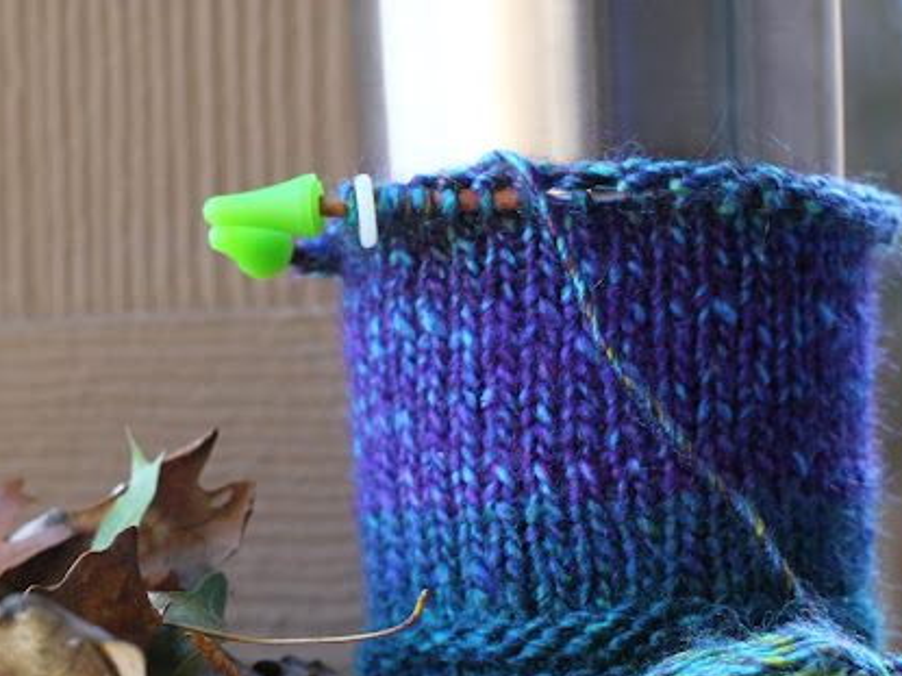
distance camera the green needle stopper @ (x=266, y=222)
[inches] 18.9 in.
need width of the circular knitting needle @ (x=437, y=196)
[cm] 0.3 cm.
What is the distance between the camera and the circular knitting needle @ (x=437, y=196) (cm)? 46.6 cm.
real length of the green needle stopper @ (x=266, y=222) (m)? 0.025 m.
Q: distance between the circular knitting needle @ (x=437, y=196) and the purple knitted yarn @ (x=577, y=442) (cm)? 5.6 cm.
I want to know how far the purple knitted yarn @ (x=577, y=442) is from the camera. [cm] 46.7 cm.
